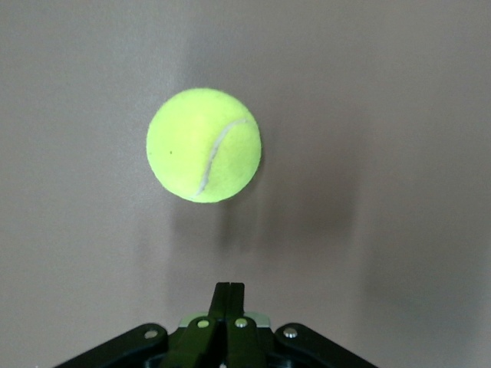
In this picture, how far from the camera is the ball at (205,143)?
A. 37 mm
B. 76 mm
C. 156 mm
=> C
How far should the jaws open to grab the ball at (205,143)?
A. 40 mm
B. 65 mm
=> B
